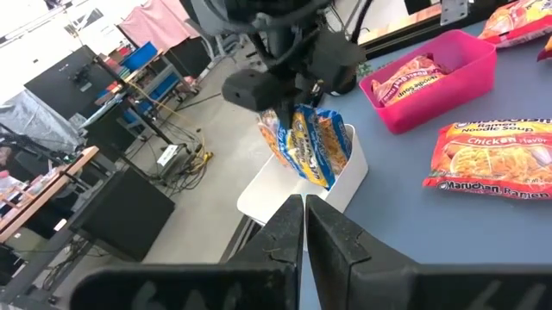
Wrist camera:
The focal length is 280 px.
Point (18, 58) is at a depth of 381.5 cm.
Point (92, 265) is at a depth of 262.2 cm.
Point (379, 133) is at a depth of 50.2 cm.
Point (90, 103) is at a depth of 274.8 cm.
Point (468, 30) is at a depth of 56.2 cm.
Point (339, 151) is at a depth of 42.0 cm.
